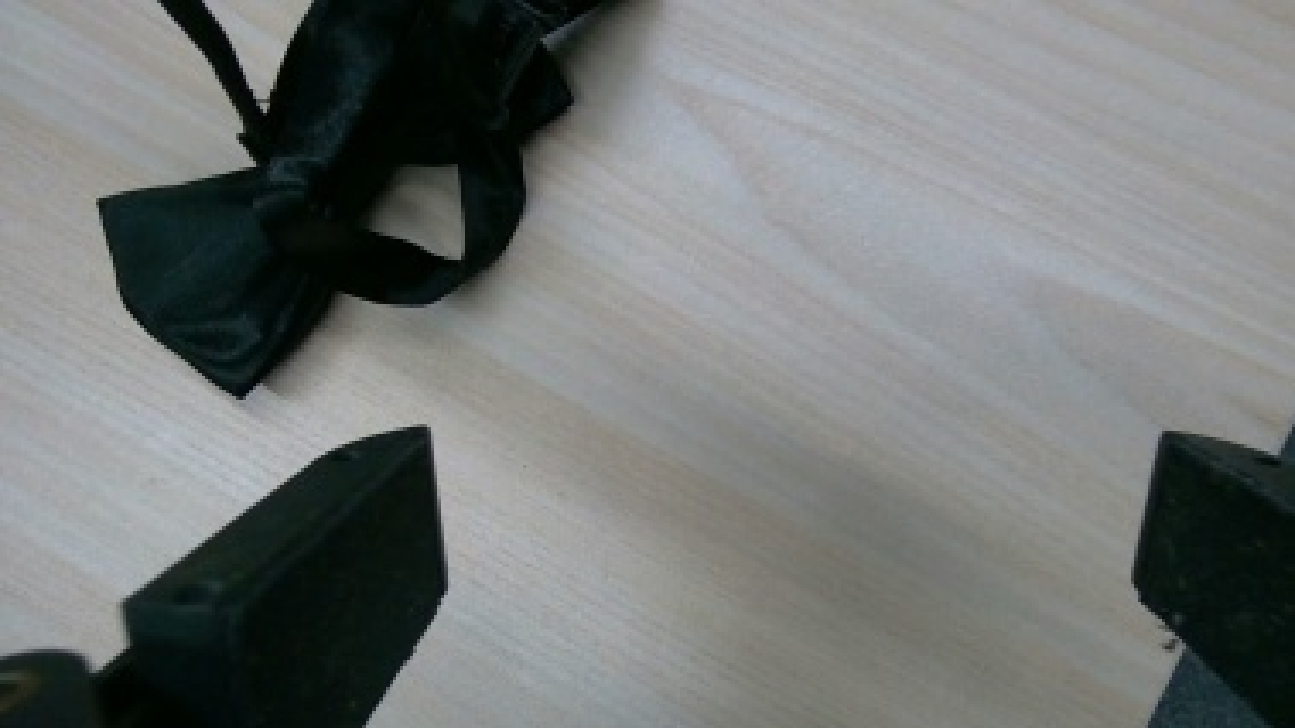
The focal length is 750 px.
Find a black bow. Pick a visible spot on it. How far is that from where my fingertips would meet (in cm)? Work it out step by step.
Where the fingertips would meet: pixel (781, 453), depth ≈ 11.2 cm
Black bow: pixel (418, 80), depth ≈ 13.4 cm
Ahead = object depth - fingertip depth = 13.4 - 11.2 = 2.2 cm
Right of the fingertips ≈ -6.4 cm
Down from the fingertips ≈ -6.6 cm
Distance = √(ahead² + right² + down²) = √(2.2² + (-6.4)² + (-6.6)²) = 9.5 cm
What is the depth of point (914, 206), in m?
0.153
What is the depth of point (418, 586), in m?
0.084
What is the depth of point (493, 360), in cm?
15.5
